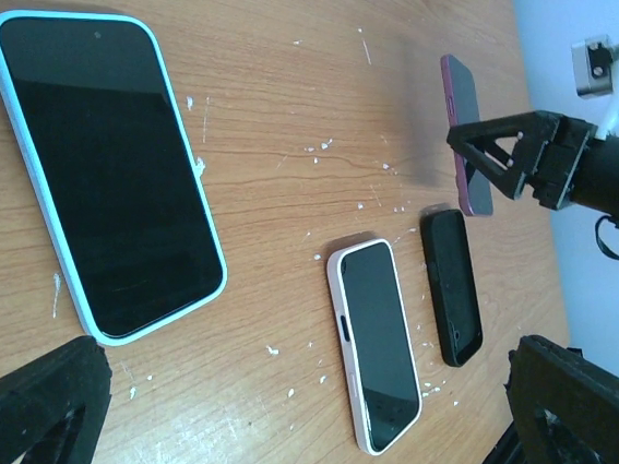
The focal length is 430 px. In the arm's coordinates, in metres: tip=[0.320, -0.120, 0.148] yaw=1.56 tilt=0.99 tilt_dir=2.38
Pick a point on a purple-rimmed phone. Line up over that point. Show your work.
Purple-rimmed phone: pixel (460, 85)
Where the gripper would land: (84, 334)
Gap right in the image ≈ 0.292 m
Gap up in the image ≈ 0.213 m
Image right, in the arm's axes = (cos(yaw), sin(yaw)) = (cos(1.56), sin(1.56)) = (0.011, 1.000)
Image up, in the arm's axes = (-sin(yaw), cos(yaw)) = (-1.000, 0.011)
Move = gap right × image right + gap up × image up = 0.292 × (0.011, 1.000) + 0.213 × (-1.000, 0.011) = (-0.210, 0.294) m
Target = tip + move = (0.320, -0.120) + (-0.210, 0.294) = (0.110, 0.174) m
Distance to move = √((-0.210)² + 0.294²) = 0.361 m
Already lined up (within 0.02 m)? 0.361 ≥ 0.02, so no
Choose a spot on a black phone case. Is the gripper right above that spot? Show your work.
Black phone case: pixel (444, 240)
Where the gripper would land: (84, 334)
Gap right in the image ≈ 0.334 m
Gap up in the image ≈ 0.076 m
Image right, in the arm's axes = (cos(yaw), sin(yaw)) = (cos(1.56), sin(1.56)) = (0.011, 1.000)
Image up, in the arm's axes = (-sin(yaw), cos(yaw)) = (-1.000, 0.011)
Move = gap right × image right + gap up × image up = 0.334 × (0.011, 1.000) + 0.076 × (-1.000, 0.011) = (-0.072, 0.335) m
Target = tip + move = (0.320, -0.120) + (-0.072, 0.335) = (0.248, 0.215) m
Distance to move = √((-0.072)² + 0.335²) = 0.343 m
Lined up (within 0.02 m)? 0.343 ≥ 0.02, so no
